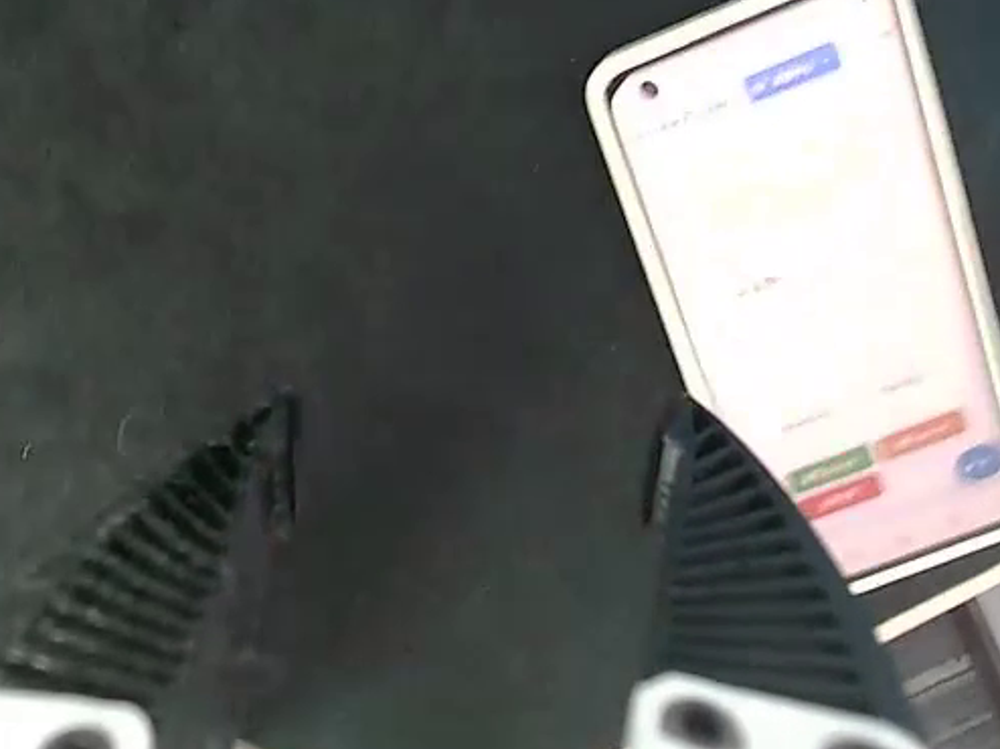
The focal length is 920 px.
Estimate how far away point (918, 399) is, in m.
0.23
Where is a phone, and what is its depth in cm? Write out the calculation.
Pixel: (772, 132)
Endpoints: (669, 334), (973, 233)
Apparent size = sqrt((973 - 669)**2 + (334 - 233)**2) = 320 px
Physical size ~ 7.4 cm
Distance = focal length * physical size / apparent size = 920 * 7.4 / 320 = 21.3 cm
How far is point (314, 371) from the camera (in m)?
0.24
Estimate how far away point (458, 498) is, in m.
0.24
